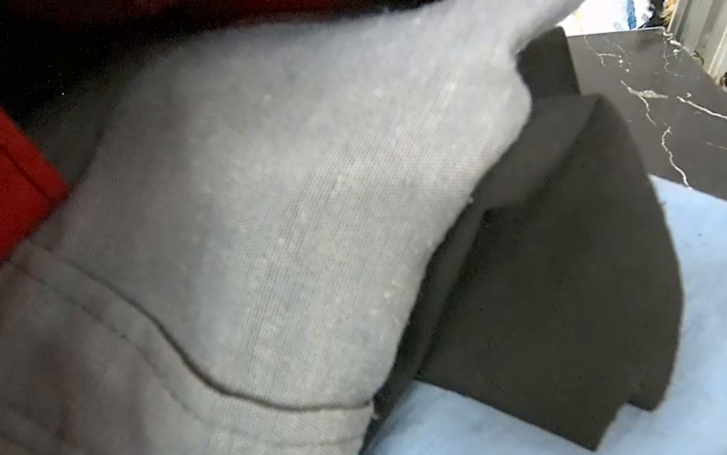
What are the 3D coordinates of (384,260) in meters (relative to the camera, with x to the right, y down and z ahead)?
(0.004, 0.006, 0.086)

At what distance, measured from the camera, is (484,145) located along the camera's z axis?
0.286ft

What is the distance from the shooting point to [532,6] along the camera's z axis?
0.100 meters

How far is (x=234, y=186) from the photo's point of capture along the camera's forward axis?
0.269 ft

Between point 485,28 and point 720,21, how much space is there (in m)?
0.412

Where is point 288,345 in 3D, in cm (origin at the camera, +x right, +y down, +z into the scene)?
(-1.3, 1.9, 8.1)

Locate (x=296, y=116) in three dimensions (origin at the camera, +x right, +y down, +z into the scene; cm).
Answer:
(-1.1, -1.7, 8.6)

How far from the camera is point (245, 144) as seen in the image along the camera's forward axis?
8.4cm

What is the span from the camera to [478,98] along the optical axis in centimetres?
8.8

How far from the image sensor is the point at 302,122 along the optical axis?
0.282 feet

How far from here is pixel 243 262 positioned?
80 mm

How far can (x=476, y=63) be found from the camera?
0.090 metres

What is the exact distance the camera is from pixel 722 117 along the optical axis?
0.310 meters
